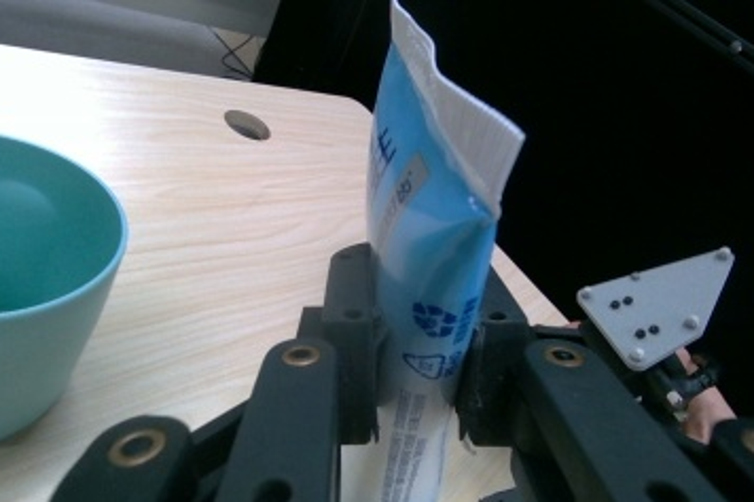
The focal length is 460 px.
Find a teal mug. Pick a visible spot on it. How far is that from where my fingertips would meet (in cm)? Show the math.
Where the fingertips would meet: at (401, 285), depth ≈ 11.4 cm
Teal mug: at (20, 225), depth ≈ 19.6 cm
Forward = object depth - fingertip depth = 19.6 - 11.4 = 8.2 cm
Right of the fingertips ≈ -15.7 cm
Down from the fingertips ≈ -2.0 cm
Total distance = √(forward² + right² + down²) = √(8.2² + (-15.7)² + (-2.0)²) = 17.8 cm
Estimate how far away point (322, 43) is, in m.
1.500
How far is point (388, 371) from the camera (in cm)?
8.4
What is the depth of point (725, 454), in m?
0.056
